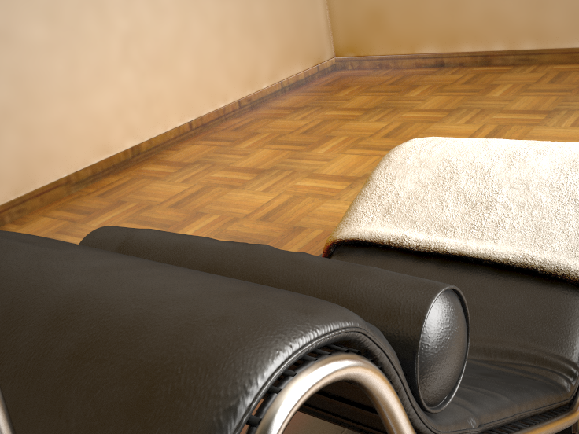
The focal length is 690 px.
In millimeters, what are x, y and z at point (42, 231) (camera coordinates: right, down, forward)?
(-1102, 64, 3098)

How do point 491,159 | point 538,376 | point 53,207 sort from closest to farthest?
point 538,376 < point 491,159 < point 53,207

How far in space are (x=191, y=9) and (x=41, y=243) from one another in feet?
11.6

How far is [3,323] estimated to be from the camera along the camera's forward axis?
0.62 metres

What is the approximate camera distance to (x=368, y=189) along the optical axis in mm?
1651

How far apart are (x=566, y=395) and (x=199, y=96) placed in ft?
11.1

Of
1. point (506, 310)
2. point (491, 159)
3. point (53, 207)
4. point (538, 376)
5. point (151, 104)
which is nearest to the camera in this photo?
point (538, 376)

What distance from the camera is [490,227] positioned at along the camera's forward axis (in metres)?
1.42

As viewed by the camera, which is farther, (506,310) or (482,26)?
(482,26)

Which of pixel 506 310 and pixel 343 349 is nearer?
pixel 343 349

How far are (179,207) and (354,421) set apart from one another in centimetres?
244

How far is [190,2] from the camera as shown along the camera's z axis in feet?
13.3

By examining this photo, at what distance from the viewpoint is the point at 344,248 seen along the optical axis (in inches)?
61.7

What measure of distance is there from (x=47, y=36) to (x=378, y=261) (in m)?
2.47

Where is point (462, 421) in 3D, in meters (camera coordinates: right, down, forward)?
(0.19, 0.22, 0.79)

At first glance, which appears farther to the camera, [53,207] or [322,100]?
[322,100]

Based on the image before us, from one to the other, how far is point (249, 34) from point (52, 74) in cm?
155

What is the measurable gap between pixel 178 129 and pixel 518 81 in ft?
6.75

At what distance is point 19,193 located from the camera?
3.30 meters

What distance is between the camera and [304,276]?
79cm

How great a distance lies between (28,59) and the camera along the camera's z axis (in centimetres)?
324

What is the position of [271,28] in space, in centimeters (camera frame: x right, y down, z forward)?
(-13, -129, 468)

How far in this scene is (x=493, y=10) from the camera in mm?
4474
